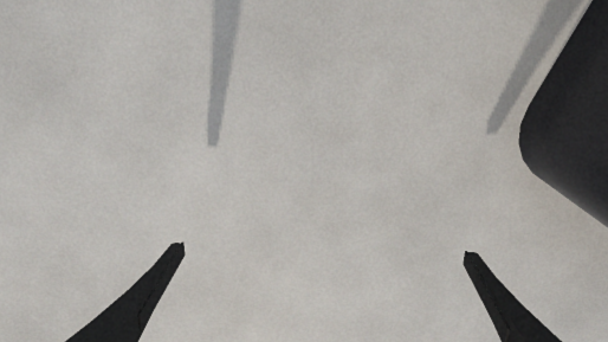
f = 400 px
<question>how far away is the spot at (138, 184) from the camera in this shot
Report lengths in millimeters. A rough figure will do.</question>
<answer>125 millimeters</answer>
<question>Which way, up or down in the wrist camera picture, should the jaws move so they point straight at the spot at (138, 184)?</question>
<answer>up</answer>
<question>Relative to the gripper, is the spot at (12, 68) on the left? Answer yes or no.</question>
<answer>yes</answer>
<question>Advance the TCP 7 millimeters along its approach direction: would it remain short of the spot at (12, 68)? Answer yes or no.</question>
<answer>yes</answer>
<question>Is the spot at (138, 184) left or right of the gripper, and by how much? Report lengths in millimeters. A rough figure will do.</question>
<answer>58 millimeters left</answer>
<question>In the wrist cam view, is the spot at (12, 68) up or down from where the gripper points, and by how much? Report lengths in millimeters. A rough figure will do.</question>
<answer>47 millimeters up</answer>
